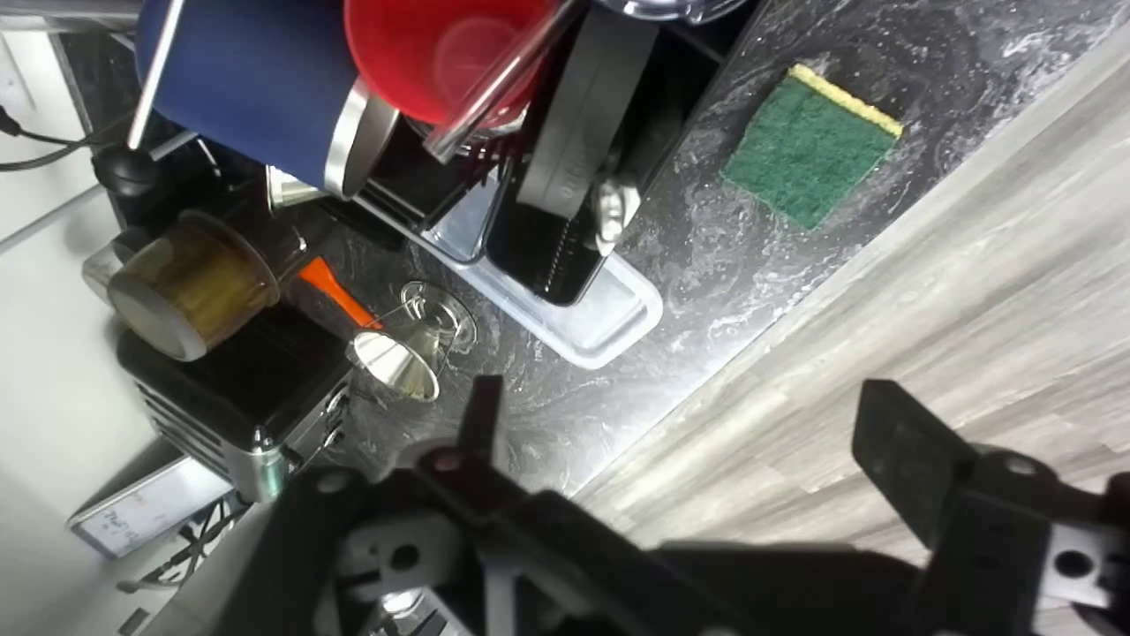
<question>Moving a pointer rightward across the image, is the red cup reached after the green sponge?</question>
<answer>no</answer>
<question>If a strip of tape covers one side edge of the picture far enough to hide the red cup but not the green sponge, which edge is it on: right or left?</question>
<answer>left</answer>
